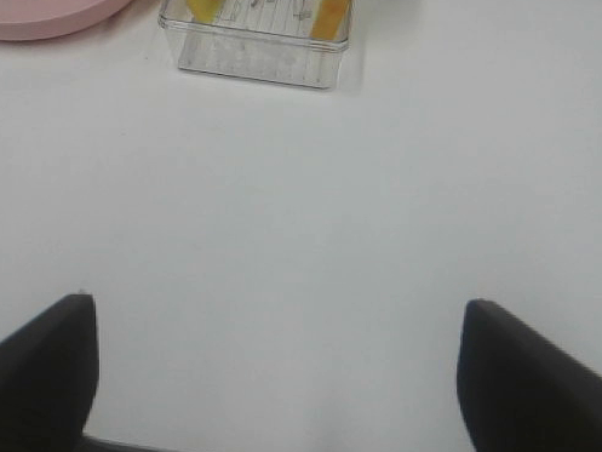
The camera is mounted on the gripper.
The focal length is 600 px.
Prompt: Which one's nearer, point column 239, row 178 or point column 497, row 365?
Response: It's point column 497, row 365.

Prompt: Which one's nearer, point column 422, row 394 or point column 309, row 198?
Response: It's point column 422, row 394.

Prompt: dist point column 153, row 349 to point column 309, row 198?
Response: 5.3 in or so.

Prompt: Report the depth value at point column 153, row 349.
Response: Depth: 13.2 in.

